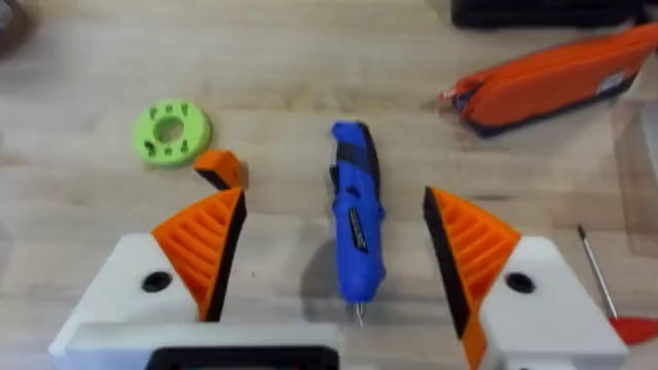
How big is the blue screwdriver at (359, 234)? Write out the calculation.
Physical size ≈ 19.8 cm
Endpoints: (351, 121), (365, 304)
Size in pixels = √((365 - 351)² + (304 - 121)²) = 184 px
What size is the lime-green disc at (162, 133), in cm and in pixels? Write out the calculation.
Physical size ≈ 9.1 cm
Endpoints: (134, 133), (211, 133)
Size in pixels = 211 - 134 = 77 px
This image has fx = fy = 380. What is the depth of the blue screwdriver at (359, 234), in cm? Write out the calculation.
Distance = focal length × physical size / size in pixels = 380 × 19.8 / 184 = 40.9 cm
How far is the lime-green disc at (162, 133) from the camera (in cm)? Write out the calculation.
Distance = focal length × physical size / size in pixels = 380 × 9.1 / 77 = 44.9 cm
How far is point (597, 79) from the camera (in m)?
0.407
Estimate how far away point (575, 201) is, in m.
0.428
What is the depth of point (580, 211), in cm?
42.5
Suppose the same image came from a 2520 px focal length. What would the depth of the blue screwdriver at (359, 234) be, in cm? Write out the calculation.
Distance = focal length × physical size / size in pixels = 2520 × 19.8 / 184 = 271.2 cm
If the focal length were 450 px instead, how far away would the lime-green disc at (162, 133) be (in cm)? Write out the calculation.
Distance = focal length × physical size / size in pixels = 450 × 9.1 / 77 = 53.2 cm
